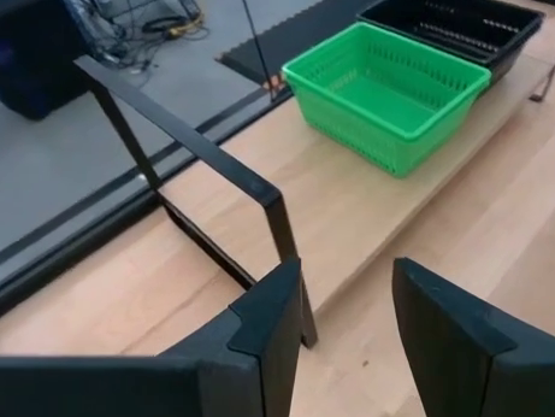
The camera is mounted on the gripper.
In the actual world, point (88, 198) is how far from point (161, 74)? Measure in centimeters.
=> 100.1
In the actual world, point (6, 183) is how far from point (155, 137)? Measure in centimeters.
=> 72.0
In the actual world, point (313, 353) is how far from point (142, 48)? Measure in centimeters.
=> 280.0
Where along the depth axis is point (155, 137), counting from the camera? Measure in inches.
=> 79.8
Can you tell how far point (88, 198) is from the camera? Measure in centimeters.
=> 181.2
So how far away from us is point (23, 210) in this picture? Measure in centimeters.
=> 182.2
